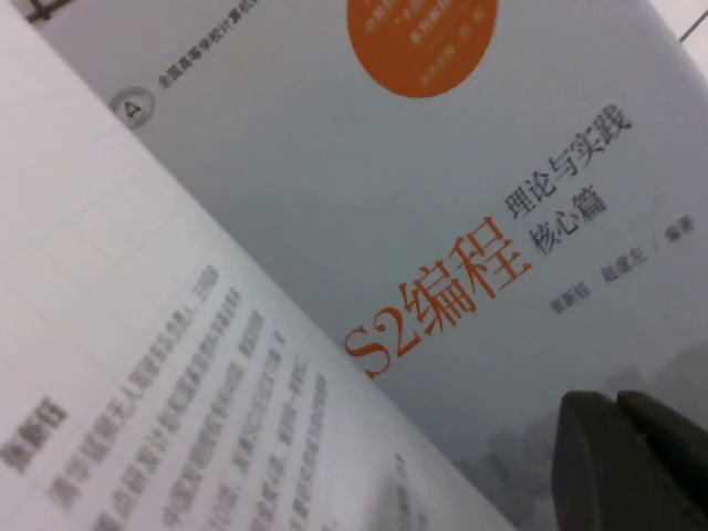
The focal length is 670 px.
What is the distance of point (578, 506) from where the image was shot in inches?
3.93

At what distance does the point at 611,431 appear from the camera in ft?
0.31

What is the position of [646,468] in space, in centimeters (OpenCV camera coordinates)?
(3.8, 2.5, 8.5)

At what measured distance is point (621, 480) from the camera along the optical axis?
0.08 meters

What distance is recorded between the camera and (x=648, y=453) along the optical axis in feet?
0.29

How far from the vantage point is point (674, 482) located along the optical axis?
8.4 centimetres

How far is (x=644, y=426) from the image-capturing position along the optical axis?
0.320 ft

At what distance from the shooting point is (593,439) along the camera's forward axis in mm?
94

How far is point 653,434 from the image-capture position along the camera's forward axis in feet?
0.31

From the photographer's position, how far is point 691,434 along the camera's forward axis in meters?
0.09
